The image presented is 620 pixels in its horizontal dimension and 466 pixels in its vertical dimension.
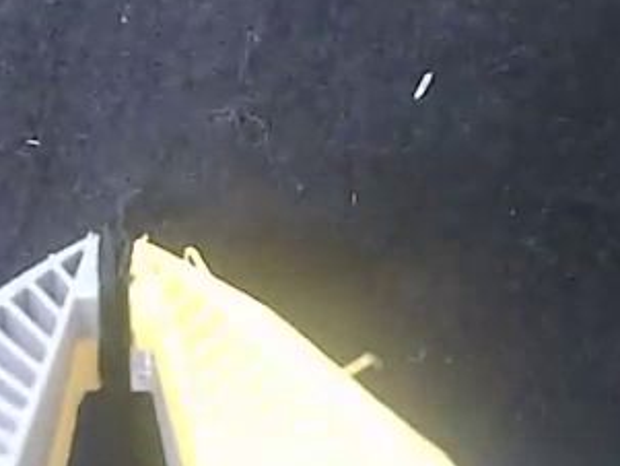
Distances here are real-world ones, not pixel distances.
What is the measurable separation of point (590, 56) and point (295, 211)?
0.051 meters

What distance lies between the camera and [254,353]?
10.7 cm

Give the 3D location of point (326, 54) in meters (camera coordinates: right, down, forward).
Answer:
(0.003, -0.027, 0.140)

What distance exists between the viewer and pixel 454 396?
0.475 ft

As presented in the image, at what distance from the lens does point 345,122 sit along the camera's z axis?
14.1 cm

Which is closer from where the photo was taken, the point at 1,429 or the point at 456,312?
the point at 1,429

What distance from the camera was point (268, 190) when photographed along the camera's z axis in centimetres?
13.9

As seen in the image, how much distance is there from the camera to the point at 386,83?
0.464 ft

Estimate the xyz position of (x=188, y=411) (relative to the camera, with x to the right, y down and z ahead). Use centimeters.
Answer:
(-1.3, 1.8, 9.8)

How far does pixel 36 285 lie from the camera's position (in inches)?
4.61

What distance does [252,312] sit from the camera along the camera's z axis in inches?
4.52

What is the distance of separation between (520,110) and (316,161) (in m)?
0.032

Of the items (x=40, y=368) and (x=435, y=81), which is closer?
(x=40, y=368)

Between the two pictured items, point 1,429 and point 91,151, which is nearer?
point 1,429

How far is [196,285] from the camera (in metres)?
0.118

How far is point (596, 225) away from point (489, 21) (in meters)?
0.035

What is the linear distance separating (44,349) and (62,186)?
0.109 ft

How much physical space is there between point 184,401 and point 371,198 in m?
0.053

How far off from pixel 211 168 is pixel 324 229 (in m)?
0.019

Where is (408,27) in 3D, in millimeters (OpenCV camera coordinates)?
(15, -31, 141)

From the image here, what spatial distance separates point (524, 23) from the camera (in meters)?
0.144
